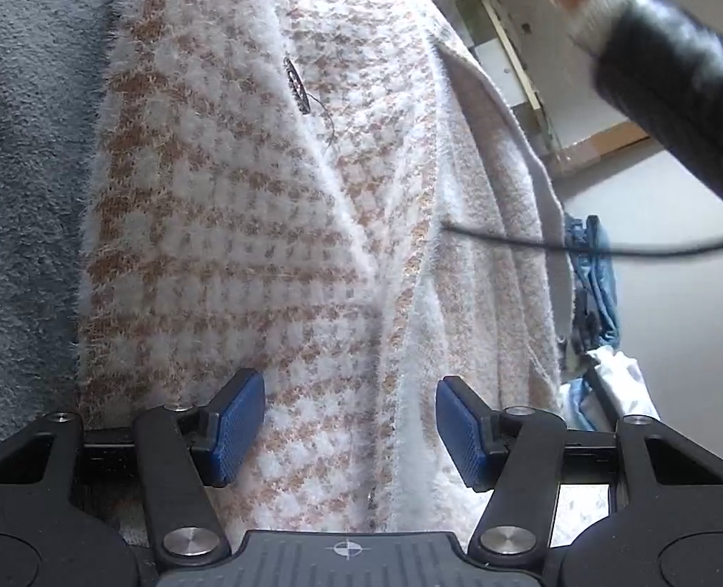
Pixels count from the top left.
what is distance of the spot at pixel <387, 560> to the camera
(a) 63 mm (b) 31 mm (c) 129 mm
(a) 63 mm
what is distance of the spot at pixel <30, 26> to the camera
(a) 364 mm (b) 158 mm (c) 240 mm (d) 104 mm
(d) 104 mm
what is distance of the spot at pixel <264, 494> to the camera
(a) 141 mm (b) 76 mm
(a) 141 mm
